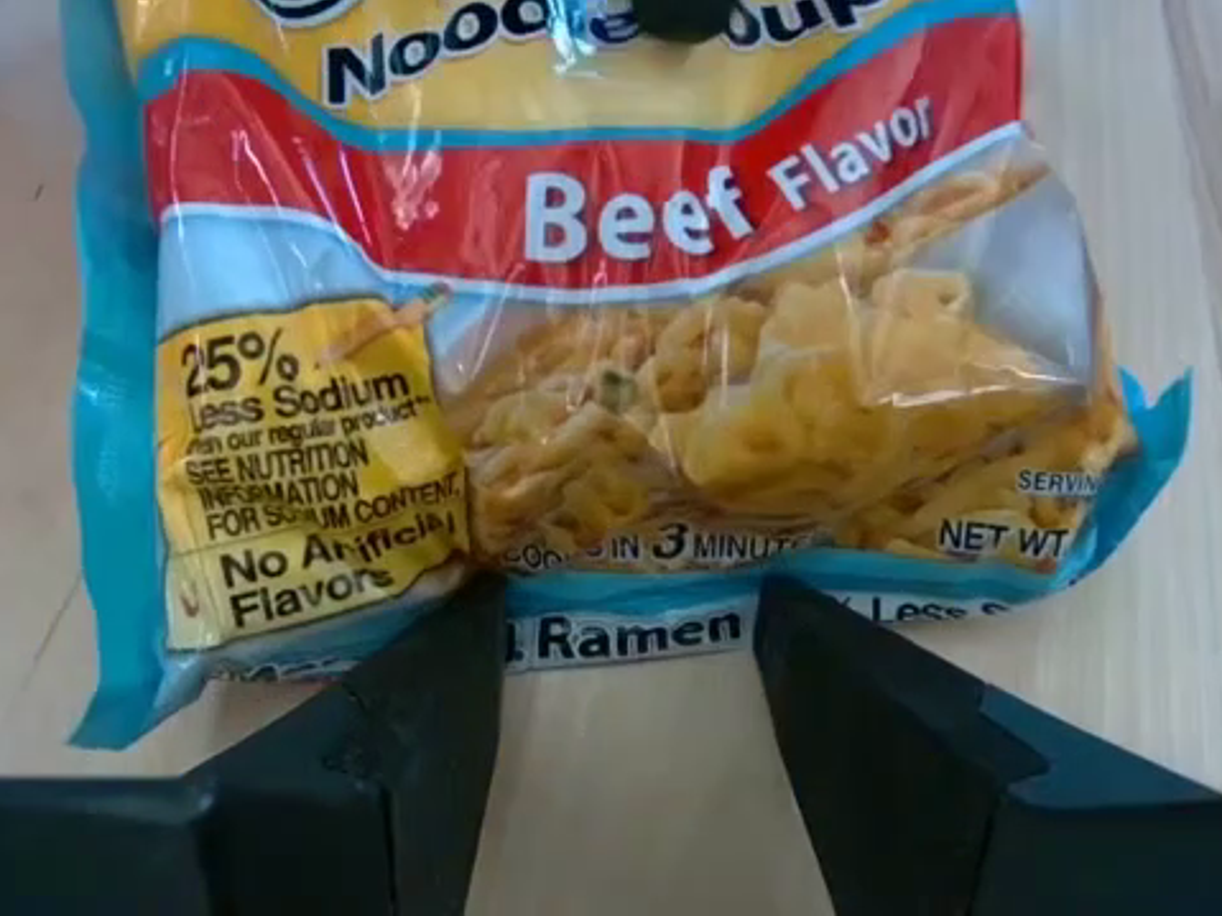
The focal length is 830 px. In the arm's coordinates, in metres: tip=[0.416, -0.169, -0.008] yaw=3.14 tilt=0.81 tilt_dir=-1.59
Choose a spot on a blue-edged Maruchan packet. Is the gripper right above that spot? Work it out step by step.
Blue-edged Maruchan packet: pixel (593, 307)
Going straight down, the gripper lands at: (629, 609)
Error right in the image ≈ -0.006 m
Error up in the image ≈ 0.022 m
Image right, in the arm's axes = (cos(yaw), sin(yaw)) = (cos(3.14), sin(3.14)) = (-1.000, 0.002)
Image up, in the arm's axes = (-sin(yaw), cos(yaw)) = (-0.002, -1.000)
Move = error right × image right + error up × image up = -0.006 × (-1.000, 0.002) + 0.022 × (-0.002, -1.000) = (0.006, -0.022) m
Target = tip + move = (0.416, -0.169) + (0.006, -0.022) = (0.422, -0.191) m
Length of the move = √(0.006² + (-0.022)²) = 0.023 m
Lined up (within 0.02 m)? 0.023 ≥ 0.02, so no
